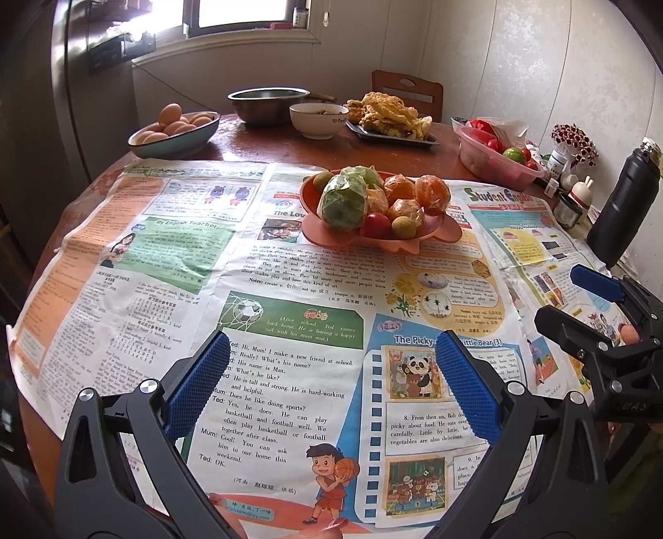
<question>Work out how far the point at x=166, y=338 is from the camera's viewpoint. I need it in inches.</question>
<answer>6.1 in, roughly.</answer>
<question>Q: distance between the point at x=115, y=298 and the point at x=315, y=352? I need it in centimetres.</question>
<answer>I get 18.4 cm.</answer>
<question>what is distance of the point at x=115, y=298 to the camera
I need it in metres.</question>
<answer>The point at x=115, y=298 sits about 0.166 m away.</answer>
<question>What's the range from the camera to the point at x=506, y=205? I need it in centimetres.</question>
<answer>35.3 cm.</answer>
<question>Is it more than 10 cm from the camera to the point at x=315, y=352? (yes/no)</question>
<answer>Yes.</answer>
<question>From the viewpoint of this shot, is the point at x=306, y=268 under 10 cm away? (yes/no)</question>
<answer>No.</answer>
